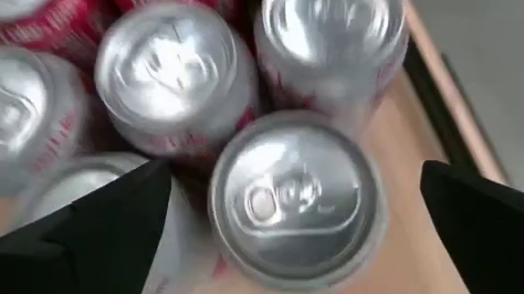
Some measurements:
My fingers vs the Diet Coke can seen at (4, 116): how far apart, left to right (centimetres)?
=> left: 11.0 centimetres
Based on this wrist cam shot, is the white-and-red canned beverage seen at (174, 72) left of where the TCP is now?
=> yes
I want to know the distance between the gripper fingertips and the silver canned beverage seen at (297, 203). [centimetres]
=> 1.6 centimetres
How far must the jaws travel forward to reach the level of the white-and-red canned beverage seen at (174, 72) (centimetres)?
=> 3.5 centimetres
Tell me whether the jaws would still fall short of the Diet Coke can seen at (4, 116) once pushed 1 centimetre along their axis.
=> yes
